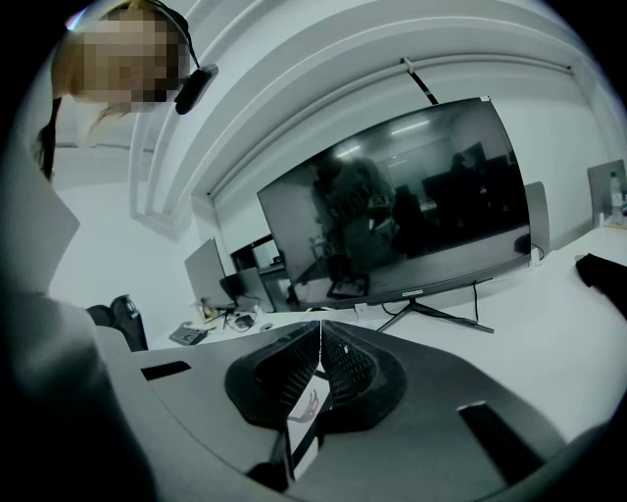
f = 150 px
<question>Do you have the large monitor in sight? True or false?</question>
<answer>true</answer>
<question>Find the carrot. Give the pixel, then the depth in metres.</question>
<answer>carrot not visible</answer>
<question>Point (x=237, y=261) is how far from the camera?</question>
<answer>1.239 meters</answer>
